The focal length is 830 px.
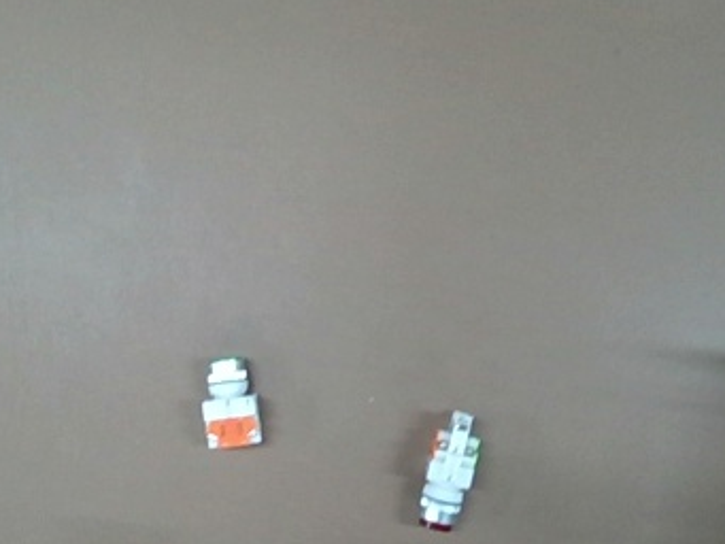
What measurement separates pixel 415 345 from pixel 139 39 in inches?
11.99

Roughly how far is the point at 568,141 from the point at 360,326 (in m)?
0.204

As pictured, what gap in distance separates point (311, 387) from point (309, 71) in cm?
23.3

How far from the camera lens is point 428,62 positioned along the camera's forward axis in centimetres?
62.6

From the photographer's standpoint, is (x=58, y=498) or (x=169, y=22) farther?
(x=169, y=22)

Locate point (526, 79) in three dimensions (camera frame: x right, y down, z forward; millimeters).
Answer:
(119, -140, 628)

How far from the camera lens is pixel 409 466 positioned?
1.956ft

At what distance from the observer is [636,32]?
2.084 ft

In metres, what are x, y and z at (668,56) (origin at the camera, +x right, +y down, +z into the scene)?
(0.224, -0.157, 0.634)

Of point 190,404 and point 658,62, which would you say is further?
point 658,62

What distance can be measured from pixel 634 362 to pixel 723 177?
151 millimetres

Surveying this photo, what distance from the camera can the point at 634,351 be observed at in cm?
61.2

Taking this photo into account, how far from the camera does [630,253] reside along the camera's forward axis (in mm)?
619

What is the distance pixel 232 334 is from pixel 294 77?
195 millimetres

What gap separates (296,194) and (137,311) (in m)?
0.145

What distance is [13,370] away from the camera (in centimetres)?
58.9

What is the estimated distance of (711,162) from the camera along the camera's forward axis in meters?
0.628

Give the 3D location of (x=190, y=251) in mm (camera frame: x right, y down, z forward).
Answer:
(-127, -14, 604)

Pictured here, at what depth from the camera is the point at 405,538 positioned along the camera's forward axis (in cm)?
59.1

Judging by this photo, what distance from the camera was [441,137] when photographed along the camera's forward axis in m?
0.621
